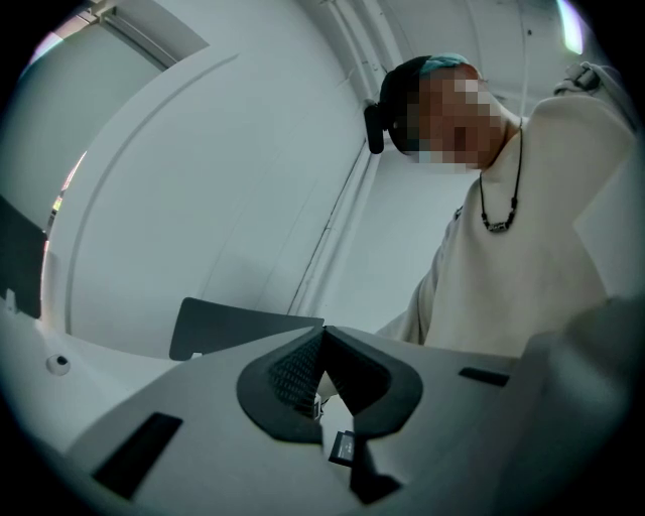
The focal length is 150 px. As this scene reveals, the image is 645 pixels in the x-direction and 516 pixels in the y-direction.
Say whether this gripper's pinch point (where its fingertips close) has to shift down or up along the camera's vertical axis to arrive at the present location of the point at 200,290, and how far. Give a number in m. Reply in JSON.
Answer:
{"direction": "down", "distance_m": 0.075}

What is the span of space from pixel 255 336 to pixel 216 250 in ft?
1.254

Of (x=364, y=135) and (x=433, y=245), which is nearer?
(x=433, y=245)

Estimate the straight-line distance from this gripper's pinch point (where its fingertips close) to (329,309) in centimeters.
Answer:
97.8

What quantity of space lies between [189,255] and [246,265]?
0.230 m

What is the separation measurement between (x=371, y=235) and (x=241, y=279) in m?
0.904

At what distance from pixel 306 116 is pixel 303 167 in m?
0.313

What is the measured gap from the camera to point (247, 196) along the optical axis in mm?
548

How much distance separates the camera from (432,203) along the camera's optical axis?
3.167 ft

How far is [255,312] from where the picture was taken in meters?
0.548

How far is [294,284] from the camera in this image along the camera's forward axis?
2.870 feet

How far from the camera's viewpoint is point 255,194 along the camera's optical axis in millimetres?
574

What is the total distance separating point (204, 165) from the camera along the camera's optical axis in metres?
0.390

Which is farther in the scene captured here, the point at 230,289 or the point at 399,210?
the point at 399,210

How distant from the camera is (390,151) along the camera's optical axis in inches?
52.37

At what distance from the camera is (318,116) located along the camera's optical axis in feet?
2.403

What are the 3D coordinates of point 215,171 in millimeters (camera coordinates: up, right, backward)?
(293, -374, -426)

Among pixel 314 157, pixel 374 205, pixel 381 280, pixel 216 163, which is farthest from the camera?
pixel 374 205

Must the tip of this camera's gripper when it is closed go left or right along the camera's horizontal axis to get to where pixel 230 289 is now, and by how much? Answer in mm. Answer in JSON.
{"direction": "left", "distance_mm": 388}

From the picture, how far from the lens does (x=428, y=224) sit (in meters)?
0.934

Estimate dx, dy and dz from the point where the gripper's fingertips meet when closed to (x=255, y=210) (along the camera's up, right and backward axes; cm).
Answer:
(24.5, -28.8, -48.1)

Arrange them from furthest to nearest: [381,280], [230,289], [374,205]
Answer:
[374,205] > [381,280] > [230,289]

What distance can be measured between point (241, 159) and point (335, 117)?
0.808 meters

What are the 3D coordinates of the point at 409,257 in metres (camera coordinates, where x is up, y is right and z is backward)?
(-0.011, 0.574, -0.924)

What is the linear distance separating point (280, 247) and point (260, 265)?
5.39 inches

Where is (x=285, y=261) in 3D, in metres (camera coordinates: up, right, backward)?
(-0.030, -0.193, -0.783)

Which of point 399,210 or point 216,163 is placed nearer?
point 216,163
